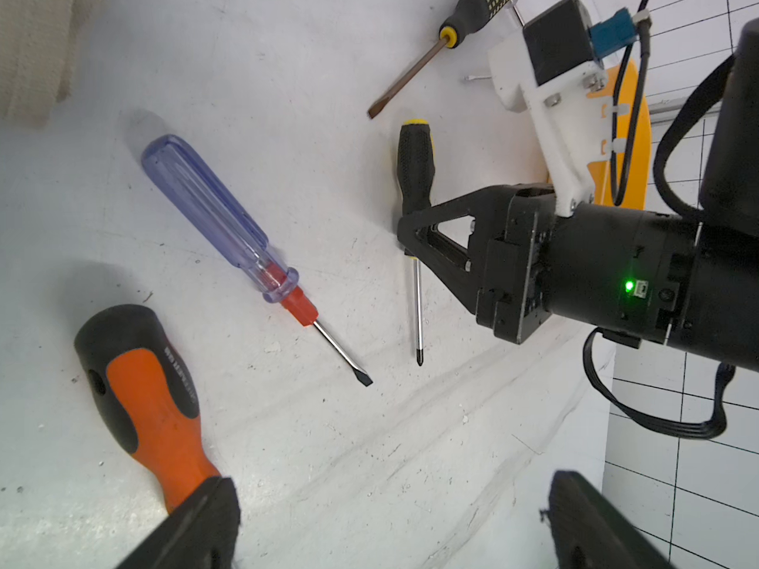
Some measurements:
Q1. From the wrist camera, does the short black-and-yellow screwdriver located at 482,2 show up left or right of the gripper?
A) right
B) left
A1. A

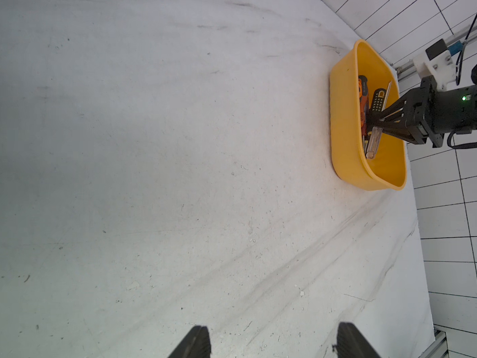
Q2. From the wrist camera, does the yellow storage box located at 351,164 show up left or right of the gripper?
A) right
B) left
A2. A

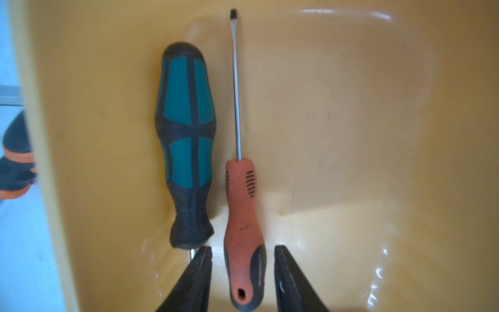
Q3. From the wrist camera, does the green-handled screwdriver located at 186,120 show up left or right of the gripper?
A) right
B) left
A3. B

